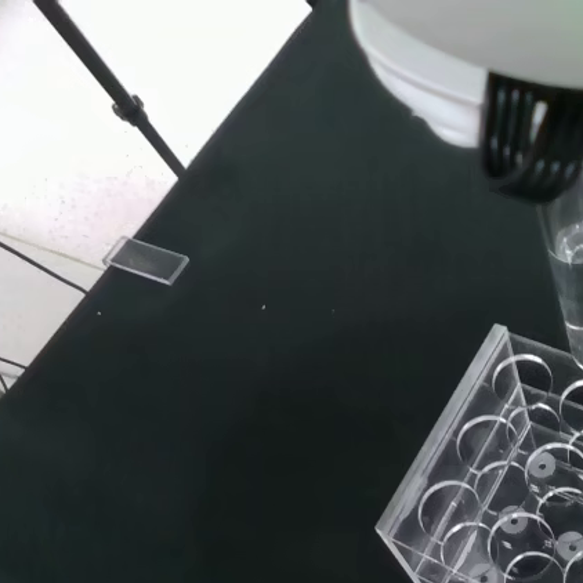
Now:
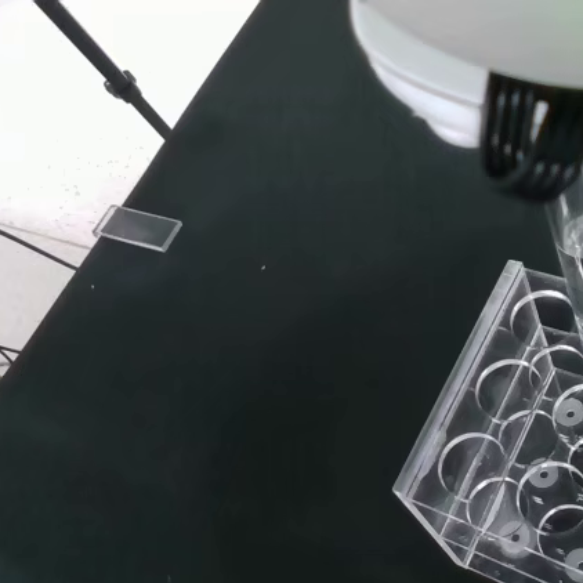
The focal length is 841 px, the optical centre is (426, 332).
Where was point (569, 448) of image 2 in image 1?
[538, 500]
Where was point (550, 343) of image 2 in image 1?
[528, 401]
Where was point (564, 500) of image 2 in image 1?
[531, 547]
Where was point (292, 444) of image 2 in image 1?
[280, 476]
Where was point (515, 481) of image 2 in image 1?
[488, 527]
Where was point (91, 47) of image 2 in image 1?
[104, 71]
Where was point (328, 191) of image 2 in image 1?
[330, 240]
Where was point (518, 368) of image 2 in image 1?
[496, 423]
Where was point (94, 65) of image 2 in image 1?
[104, 87]
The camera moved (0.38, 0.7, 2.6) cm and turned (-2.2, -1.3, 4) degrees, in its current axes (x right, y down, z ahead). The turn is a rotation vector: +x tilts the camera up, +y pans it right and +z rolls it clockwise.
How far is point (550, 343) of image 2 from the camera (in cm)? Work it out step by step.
Match in image 1: (528, 401)
Lens distortion: small
Corrected for the turn = (528, 401) rotated by (2.2, 1.3, -4) degrees = (551, 361)
Disparity in y = 361 - 343 = 18 px
Pixels from centre = 361 - 332 = 29 px
Depth = (focal length * move down - pixels from centre * move ahead) / disparity = (841 * 0.7 - 29 * 2.6) / 18 = (588.7 - 75.4) / 18 = 513.3 / 18 = 28.5 cm
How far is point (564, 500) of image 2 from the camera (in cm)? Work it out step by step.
Match in image 1: (531, 547)
Lens distortion: small
Corrected for the turn = (531, 547) rotated by (2.2, 1.3, -4) degrees = (563, 505)
Disparity in y = 505 - 500 = 5 px, too small to triangulate
Depth ≈ 28.8 cm
